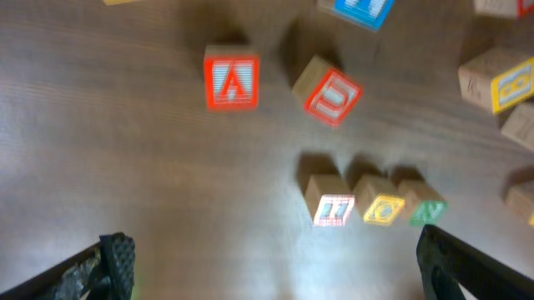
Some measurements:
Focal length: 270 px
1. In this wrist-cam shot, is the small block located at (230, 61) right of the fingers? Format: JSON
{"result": false}
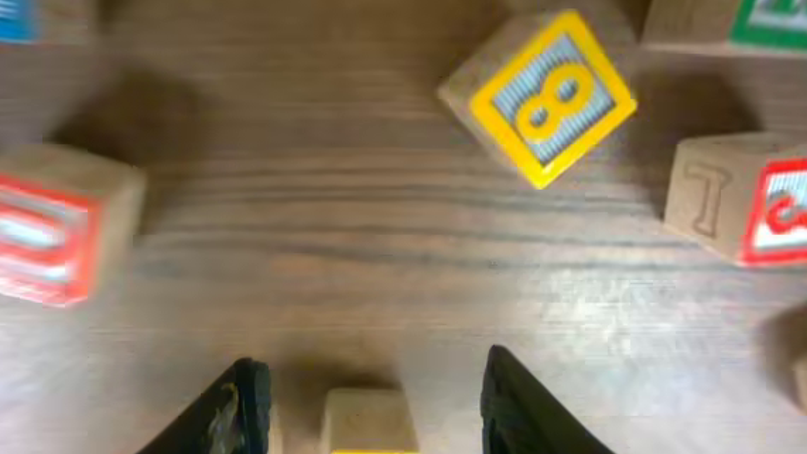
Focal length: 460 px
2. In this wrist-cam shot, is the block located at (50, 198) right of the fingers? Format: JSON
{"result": false}
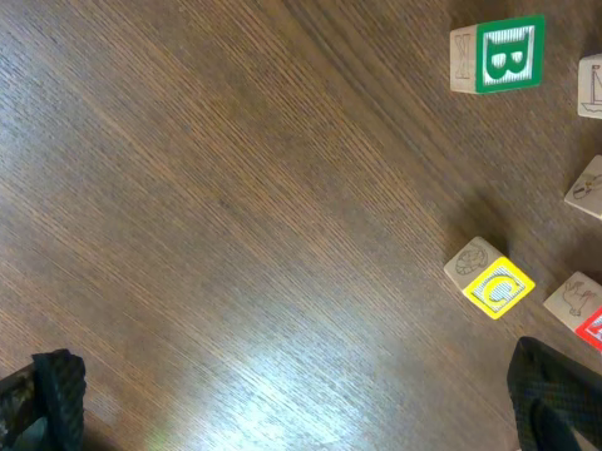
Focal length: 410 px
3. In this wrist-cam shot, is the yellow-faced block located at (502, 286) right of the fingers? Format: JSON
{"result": true}
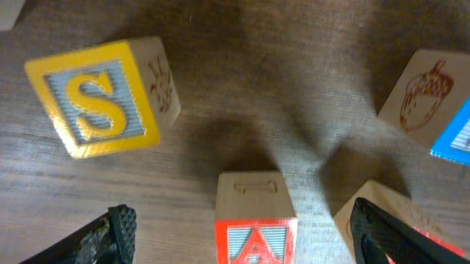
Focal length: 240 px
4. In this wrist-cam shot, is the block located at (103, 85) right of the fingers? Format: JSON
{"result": false}
